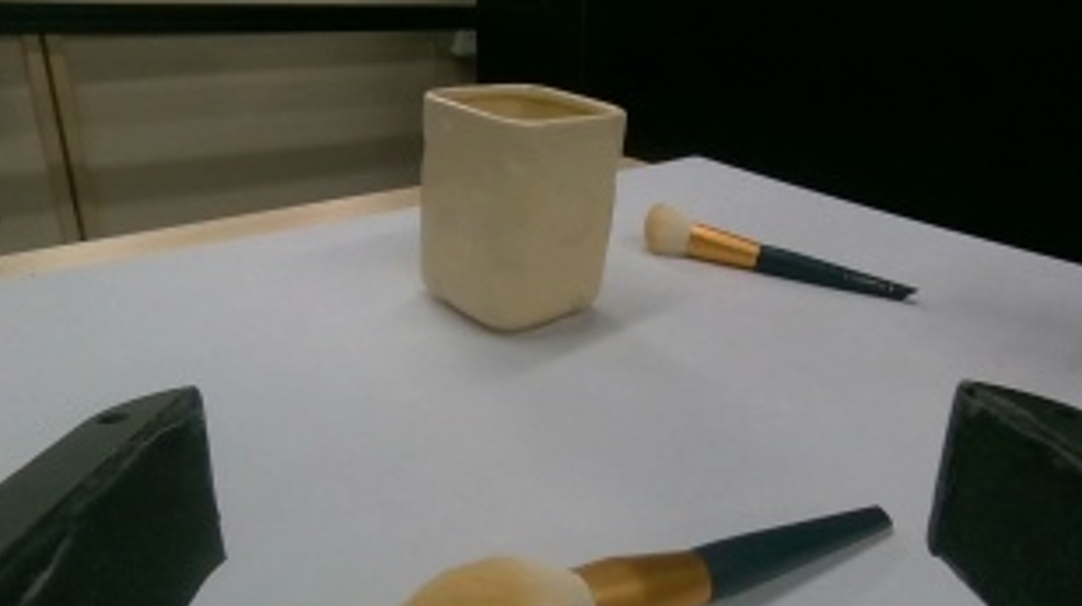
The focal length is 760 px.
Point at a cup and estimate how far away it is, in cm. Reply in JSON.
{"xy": [519, 162], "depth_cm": 34.4}
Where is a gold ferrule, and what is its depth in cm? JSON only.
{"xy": [649, 586], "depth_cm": 21.4}
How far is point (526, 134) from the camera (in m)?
0.338
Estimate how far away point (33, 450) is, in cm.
28.4
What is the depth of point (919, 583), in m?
0.255
